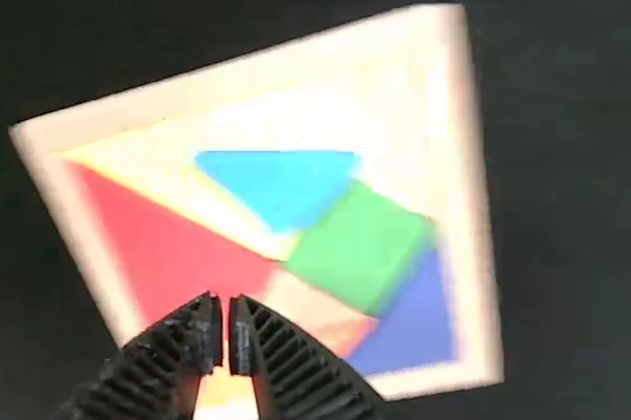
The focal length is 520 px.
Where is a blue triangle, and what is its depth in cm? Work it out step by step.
Position in the image: (288, 187)
Edge pixels: (277, 152), (278, 232)
Span in pixels = √((278 − 277)² + (232 − 152)²) = 80 px
Real span ≈ 2.6 cm
Distance = focal length × real span ÷ span in pixels = 520 × 2.6 ÷ 80 = 16.9 cm
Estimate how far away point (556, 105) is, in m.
0.16
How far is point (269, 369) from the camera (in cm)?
10.7
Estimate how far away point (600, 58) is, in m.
0.15
